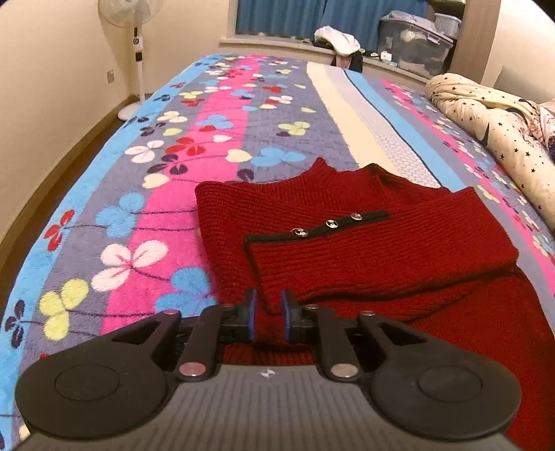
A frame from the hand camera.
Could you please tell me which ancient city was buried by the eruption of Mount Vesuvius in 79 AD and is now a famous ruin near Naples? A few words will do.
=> The city of Pompeii.
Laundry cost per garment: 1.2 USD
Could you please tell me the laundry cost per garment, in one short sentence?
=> The laundry cost is 1.2 USD per garment.
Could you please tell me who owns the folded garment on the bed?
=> Sorry, the photo can't show that.
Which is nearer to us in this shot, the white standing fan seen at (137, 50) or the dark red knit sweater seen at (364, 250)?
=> dark red knit sweater
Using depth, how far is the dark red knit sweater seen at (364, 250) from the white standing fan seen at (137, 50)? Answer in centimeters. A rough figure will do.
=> 188
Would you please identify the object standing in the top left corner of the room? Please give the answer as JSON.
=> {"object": "white standing fan"}
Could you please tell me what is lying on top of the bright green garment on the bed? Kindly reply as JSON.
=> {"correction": "The garment on the bed is dark red, not bright green."}
